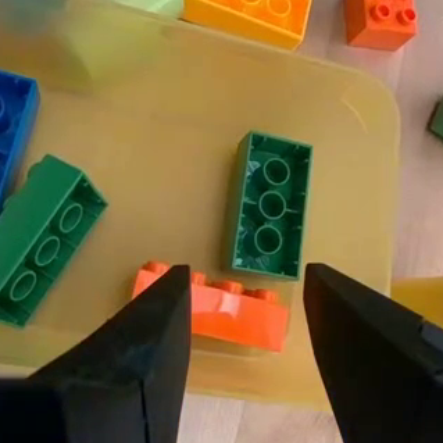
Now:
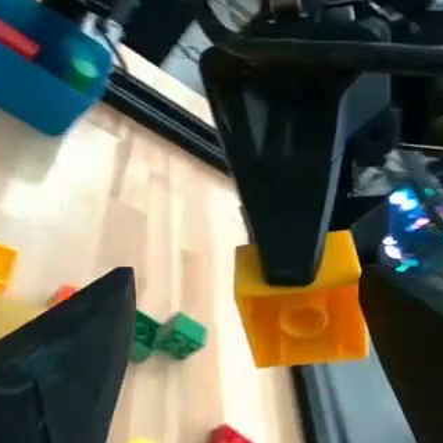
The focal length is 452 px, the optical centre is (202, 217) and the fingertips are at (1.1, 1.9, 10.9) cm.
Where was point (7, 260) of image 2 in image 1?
[299, 3]
